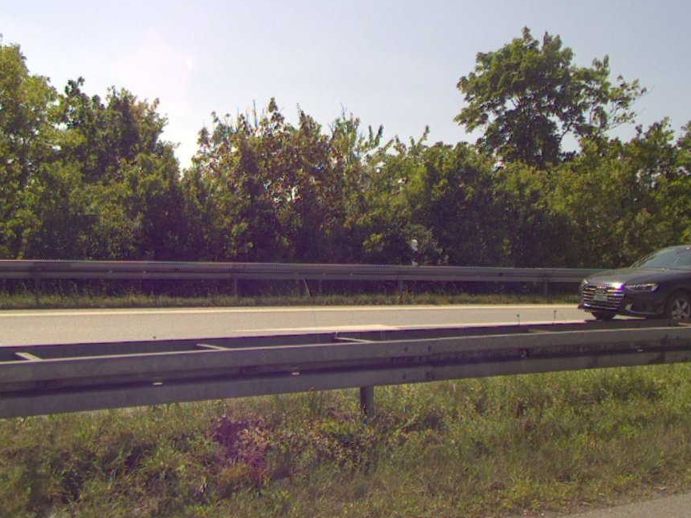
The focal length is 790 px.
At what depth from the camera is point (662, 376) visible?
26.7 feet

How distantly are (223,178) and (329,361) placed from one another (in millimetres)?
15165

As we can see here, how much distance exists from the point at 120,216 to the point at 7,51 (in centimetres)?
648

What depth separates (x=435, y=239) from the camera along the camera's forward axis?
849 inches

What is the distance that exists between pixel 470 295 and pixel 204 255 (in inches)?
245

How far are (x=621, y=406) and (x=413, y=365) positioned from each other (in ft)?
6.69

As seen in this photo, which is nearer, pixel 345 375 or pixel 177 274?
pixel 345 375

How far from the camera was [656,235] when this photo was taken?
23.9 metres

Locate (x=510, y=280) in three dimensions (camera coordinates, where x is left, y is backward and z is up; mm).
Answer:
(-4065, -20749, -503)

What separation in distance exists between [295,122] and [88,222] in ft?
22.4

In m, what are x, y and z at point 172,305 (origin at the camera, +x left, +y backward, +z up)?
(3.05, -13.62, -0.79)

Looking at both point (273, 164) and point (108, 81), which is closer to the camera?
point (273, 164)

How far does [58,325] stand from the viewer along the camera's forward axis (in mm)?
10484

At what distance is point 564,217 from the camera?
22242 millimetres

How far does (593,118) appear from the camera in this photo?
31958 mm

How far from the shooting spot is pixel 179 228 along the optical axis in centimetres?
1725

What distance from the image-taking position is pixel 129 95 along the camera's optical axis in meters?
25.4

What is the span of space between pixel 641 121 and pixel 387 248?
1402 centimetres

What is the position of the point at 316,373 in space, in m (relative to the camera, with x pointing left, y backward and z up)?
(0.20, -5.35, -0.74)

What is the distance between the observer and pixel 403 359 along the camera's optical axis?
5820 millimetres

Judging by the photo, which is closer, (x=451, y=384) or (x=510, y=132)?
(x=451, y=384)

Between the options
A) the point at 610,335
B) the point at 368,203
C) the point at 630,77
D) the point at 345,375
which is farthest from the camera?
the point at 630,77

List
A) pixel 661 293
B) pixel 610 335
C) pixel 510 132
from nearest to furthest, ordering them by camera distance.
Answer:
1. pixel 610 335
2. pixel 661 293
3. pixel 510 132
